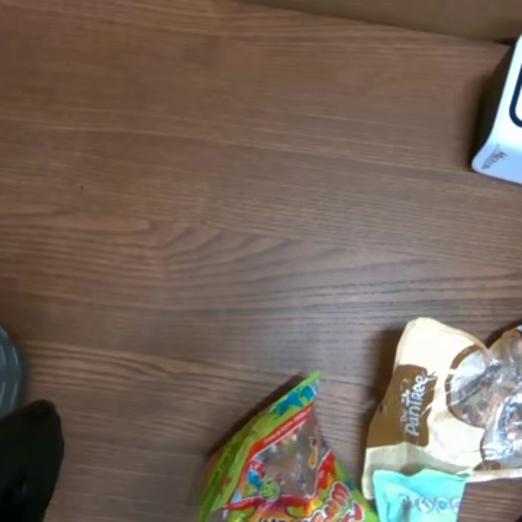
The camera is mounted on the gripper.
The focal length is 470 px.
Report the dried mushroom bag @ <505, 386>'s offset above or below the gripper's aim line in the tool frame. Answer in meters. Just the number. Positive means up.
-0.196

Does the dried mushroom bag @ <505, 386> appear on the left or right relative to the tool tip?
right

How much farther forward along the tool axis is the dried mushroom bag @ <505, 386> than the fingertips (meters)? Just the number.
0.240

